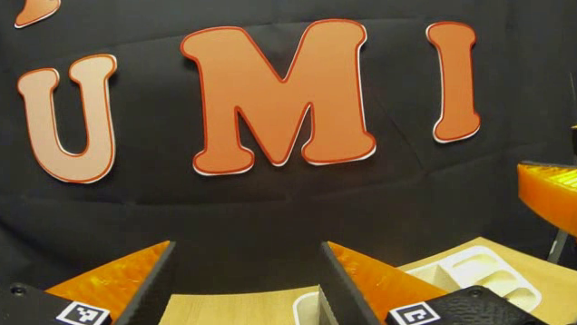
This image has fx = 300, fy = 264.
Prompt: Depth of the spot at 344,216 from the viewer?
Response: I'd estimate 64.8 cm.

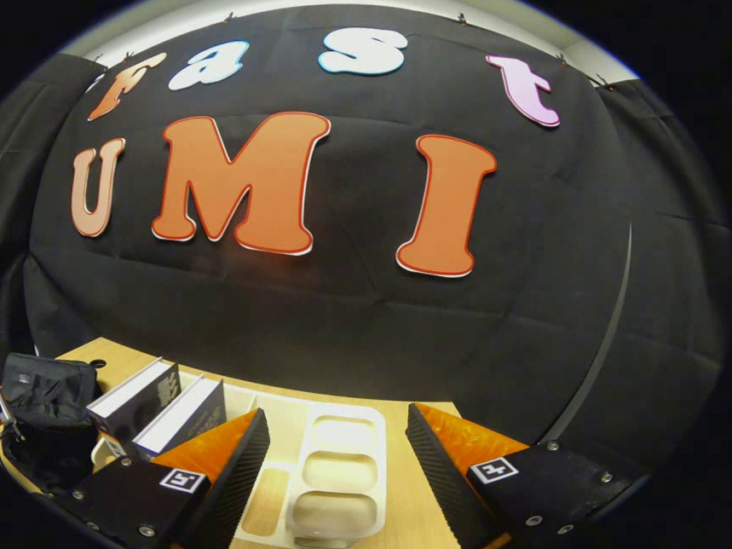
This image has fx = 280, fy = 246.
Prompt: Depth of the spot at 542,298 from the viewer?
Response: I'd estimate 56.4 cm.

